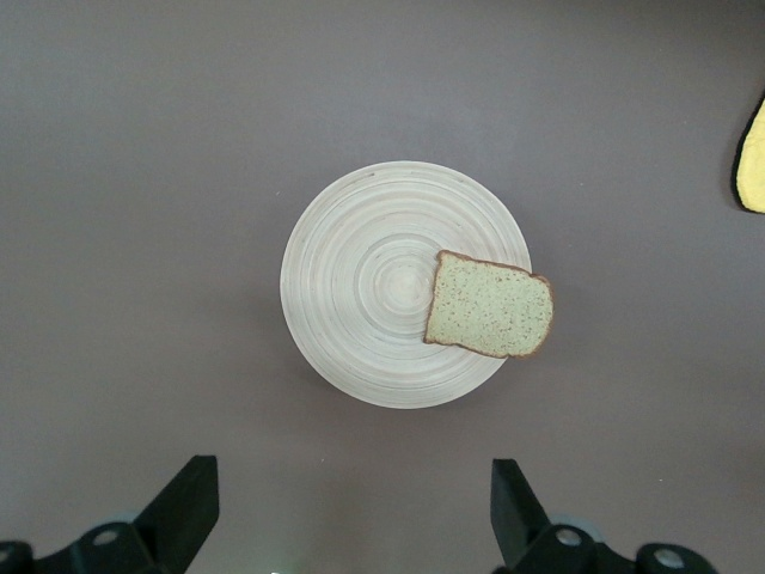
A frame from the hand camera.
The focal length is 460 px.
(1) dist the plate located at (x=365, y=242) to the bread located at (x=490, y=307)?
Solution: About 0.170 m, straight-line.
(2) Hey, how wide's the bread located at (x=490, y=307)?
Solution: It's about 0.140 m across.
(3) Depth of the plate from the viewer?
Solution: 0.569 m, roughly.
